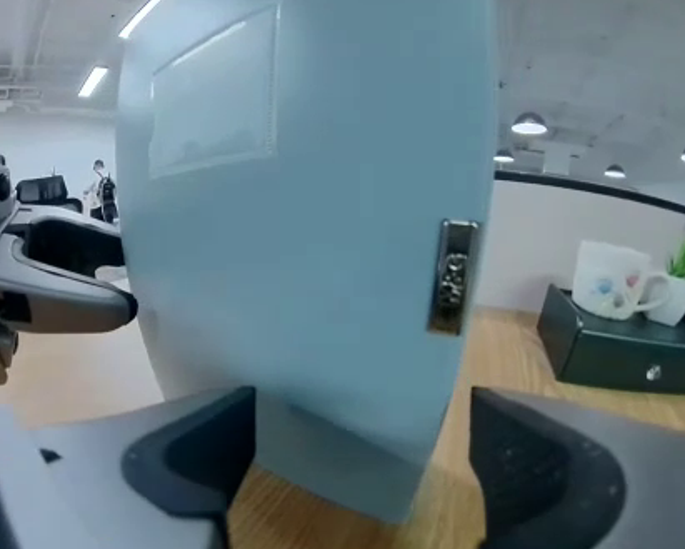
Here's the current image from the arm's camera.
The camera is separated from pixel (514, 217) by 37.2 centimeters.
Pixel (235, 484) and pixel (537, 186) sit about 50.6 centimeters from each other.
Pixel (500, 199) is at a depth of 37.5 centimeters.
